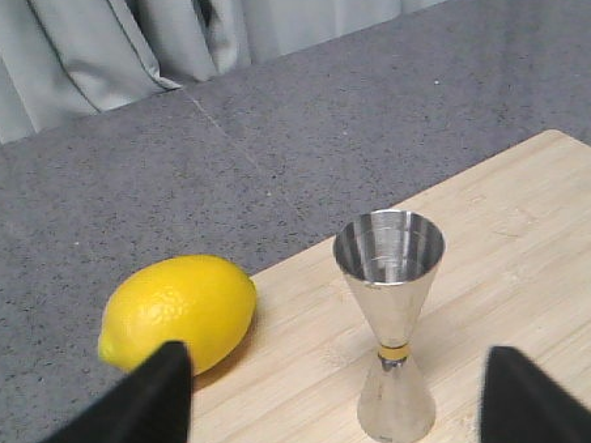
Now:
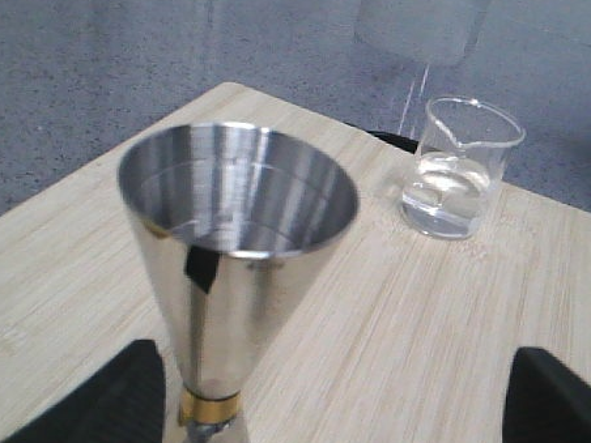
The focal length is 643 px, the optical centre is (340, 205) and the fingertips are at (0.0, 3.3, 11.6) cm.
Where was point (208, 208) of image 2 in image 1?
[385, 251]
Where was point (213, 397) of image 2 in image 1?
[387, 346]
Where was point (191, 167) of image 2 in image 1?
[374, 232]
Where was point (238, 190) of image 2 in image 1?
[400, 243]
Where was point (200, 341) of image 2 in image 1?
[374, 318]
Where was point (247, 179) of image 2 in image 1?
[401, 238]
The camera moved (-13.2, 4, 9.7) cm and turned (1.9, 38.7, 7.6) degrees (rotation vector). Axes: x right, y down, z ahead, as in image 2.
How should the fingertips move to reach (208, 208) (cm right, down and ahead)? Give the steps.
Same point in image 1: (385, 251)
Lens distortion: small
Corrected for the turn = (385, 251) rotated by (-1.9, -38.7, -7.6) degrees = (-95, 312)
Disparity in x = -95 - 208 = -303 px
Pixels from centre = -95 - 340 = -435 px
Depth = (focal length · move right - pixels from centre · move ahead) / disparity = (643 · (-13.2) - (-435) · 9.7) / (-303) = (-8487.6 - (-4219.5)) / (-303) = -4268.1 / (-303) = 14.1 cm
Right of the camera = (x - centre x) · depth / focal length = (208 - 340) · 14.1 / 643 = -2.9 cm
Down from the camera = (y - centre y) · depth / focal length = (208 - 205) · 14.1 / 643 = 0.1 cm
From the fingertips = (right, down, depth) - fingertips = (-2.9, 0.1, 14.1) - (0.0, 3.3, 11.6) = (-2.9, -3.2, 2.5) cm
Would closing now pinch that exact spot? no
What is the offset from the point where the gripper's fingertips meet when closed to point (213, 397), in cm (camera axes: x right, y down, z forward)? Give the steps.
Same point in image 1: (387, 346)
Lens distortion: small
Corrected for the turn = (387, 346) rotated by (-1.9, -38.7, -7.6) degrees = (-75, 424)
Disparity in x = -75 - 213 = -288 px
Pixels from centre = -75 - 340 = -415 px
Depth = (focal length · move right - pixels from centre · move ahead) / disparity = (643 · (-13.2) - (-415) · 9.7) / (-288) = (-8487.6 - (-4025.5)) / (-288) = -4462.1 / (-288) = 15.5 cm
Right of the camera = (x - centre x) · depth / focal length = (213 - 340) · 15.5 / 643 = -3.1 cm
Down from the camera = (y - centre y) · depth / focal length = (397 - 205) · 15.5 / 643 = 4.6 cm
From the fingertips = (right, down, depth) - fingertips = (-3.1, 4.6, 15.5) - (0.0, 3.3, 11.6) = (-3.1, 1.3, 3.9) cm
Would closing now pinch that exact spot? no
